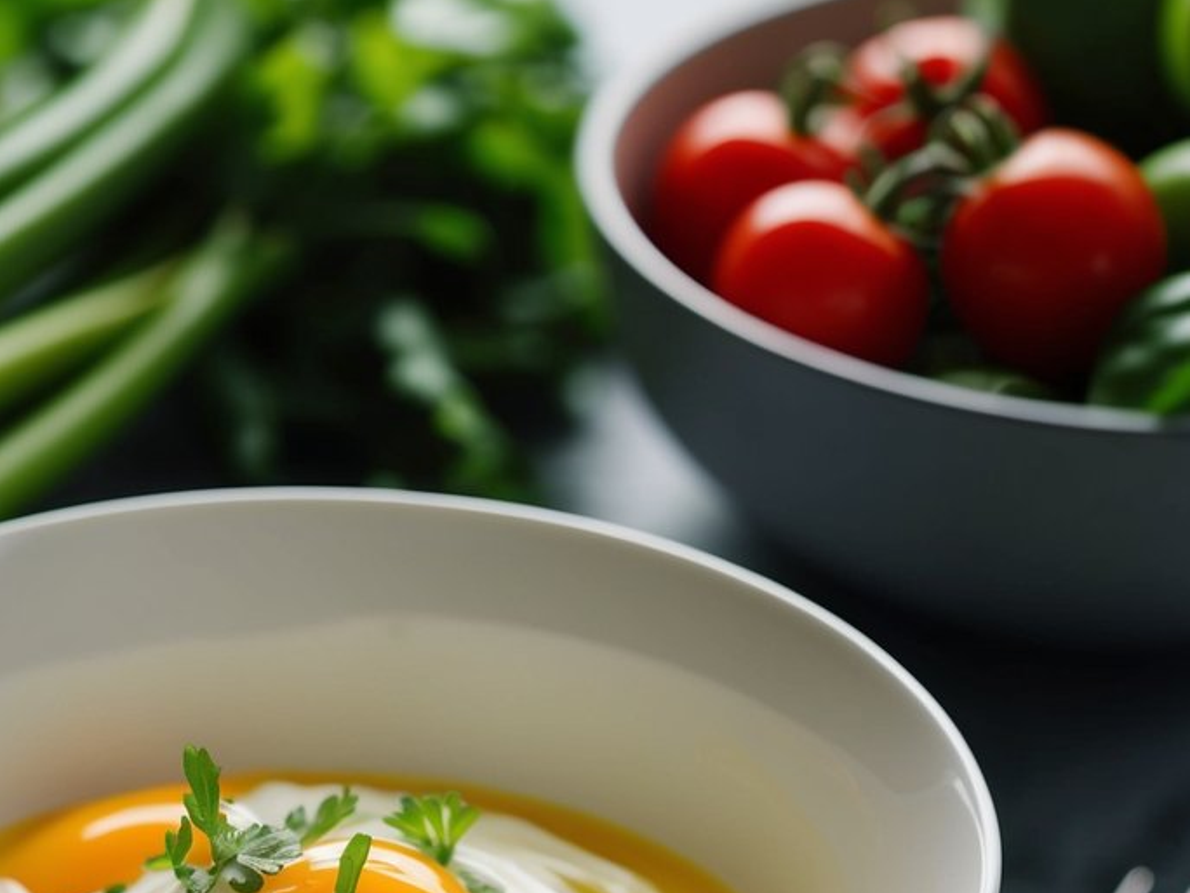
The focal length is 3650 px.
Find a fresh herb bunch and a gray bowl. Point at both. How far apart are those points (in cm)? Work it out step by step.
Fresh herb bunch: at (329, 166), depth ≈ 77.5 cm
Gray bowl: at (884, 430), depth ≈ 65.6 cm
Difference in the image plane ≈ 12.3 cm
Depth difference = 77.5 − 65.6 = 11.9 cm
Straight-line distance = √(difference in the image plane² + depth difference²) = √(12.3² + 11.9²) = 17.1 cm
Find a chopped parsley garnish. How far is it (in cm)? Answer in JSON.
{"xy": [221, 836], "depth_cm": 54.3}
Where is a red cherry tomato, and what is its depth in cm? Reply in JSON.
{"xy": [1051, 253], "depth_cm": 67.0}
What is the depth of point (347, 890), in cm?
53.5
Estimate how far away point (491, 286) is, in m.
0.79
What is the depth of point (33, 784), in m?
0.60
